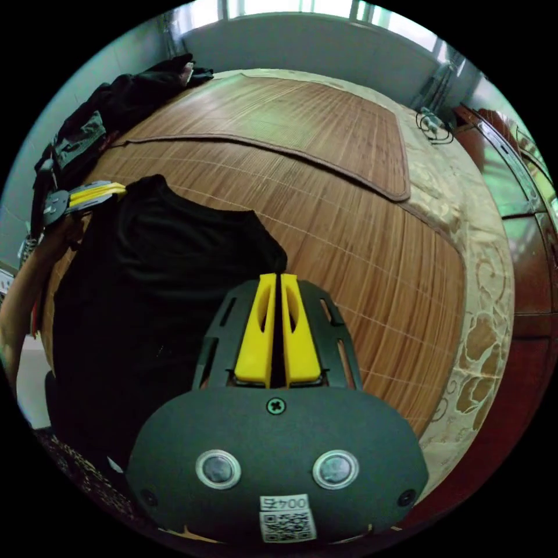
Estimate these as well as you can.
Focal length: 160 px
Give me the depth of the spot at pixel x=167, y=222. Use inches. 7.6 in
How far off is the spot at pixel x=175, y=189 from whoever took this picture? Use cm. 20.9 cm
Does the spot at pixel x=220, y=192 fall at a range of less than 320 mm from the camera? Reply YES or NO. YES
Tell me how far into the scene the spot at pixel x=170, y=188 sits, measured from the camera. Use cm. 21.0 cm
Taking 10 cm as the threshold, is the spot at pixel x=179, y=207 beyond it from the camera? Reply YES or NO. YES
